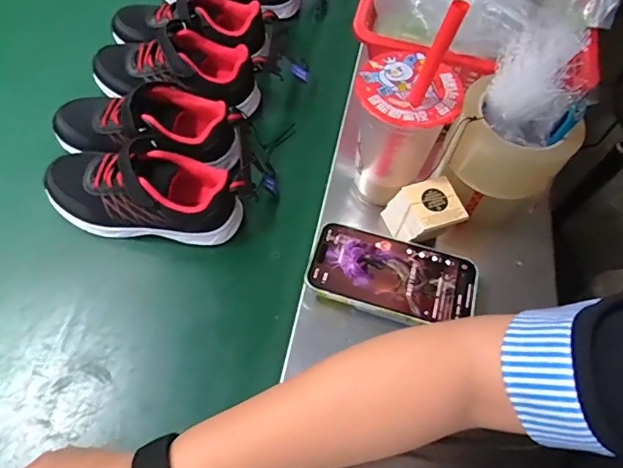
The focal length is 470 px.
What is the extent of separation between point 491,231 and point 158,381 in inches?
13.53

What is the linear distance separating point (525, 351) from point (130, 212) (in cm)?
35.9

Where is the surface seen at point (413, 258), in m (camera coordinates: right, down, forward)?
(0.094, 0.022, 0.430)

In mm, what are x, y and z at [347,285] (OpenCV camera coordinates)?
(31, 46, 415)

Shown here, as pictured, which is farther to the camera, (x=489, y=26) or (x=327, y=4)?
(x=327, y=4)

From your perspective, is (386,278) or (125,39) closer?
(386,278)

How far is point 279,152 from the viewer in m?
0.56

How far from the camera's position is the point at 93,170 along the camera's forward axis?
45.9 cm

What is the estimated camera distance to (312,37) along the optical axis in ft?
2.07

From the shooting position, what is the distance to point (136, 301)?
1.473 feet

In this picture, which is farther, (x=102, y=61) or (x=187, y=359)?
(x=102, y=61)

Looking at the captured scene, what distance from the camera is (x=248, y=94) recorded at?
1.813 feet

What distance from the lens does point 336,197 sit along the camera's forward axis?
533 mm

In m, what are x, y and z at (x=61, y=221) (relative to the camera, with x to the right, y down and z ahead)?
(-0.256, -0.012, 0.481)

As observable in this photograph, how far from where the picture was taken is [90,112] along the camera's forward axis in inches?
19.47

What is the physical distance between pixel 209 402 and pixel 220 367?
31 mm

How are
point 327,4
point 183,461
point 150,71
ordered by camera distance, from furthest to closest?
point 327,4
point 150,71
point 183,461

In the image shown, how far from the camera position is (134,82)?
53.1 cm

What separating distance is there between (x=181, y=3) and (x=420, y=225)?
0.38 meters

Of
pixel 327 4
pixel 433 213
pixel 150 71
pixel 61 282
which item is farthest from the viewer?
pixel 327 4

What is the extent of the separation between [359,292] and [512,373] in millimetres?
177

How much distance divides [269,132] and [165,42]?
149mm

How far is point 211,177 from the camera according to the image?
46.8cm
